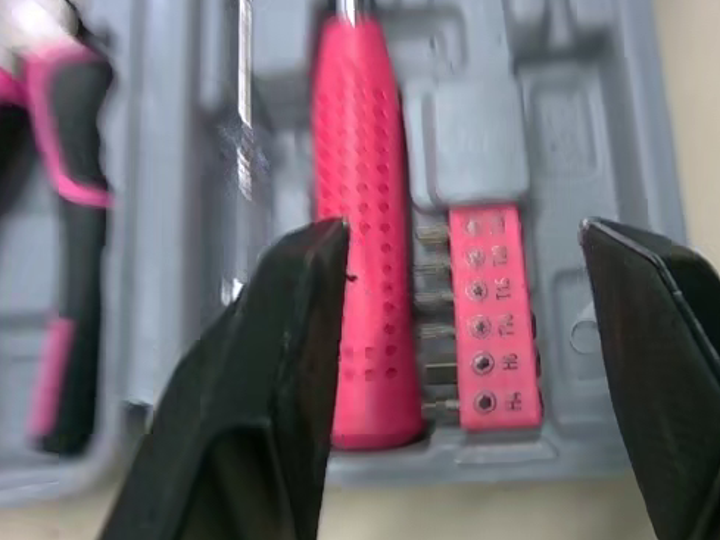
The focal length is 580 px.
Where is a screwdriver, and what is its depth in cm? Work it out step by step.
Position in the image: (355, 111)
Endpoints: (316, 161), (404, 155)
Apparent size = √((404 − 316)² + (161 − 155)²) = 88 px
Physical size ≈ 2.1 cm
Distance from the camera = focal length × physical size / apparent size = 580 × 2.1 / 88 = 13.8 cm
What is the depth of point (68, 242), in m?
0.133
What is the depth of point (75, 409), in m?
0.124
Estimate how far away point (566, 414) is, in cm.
12.9
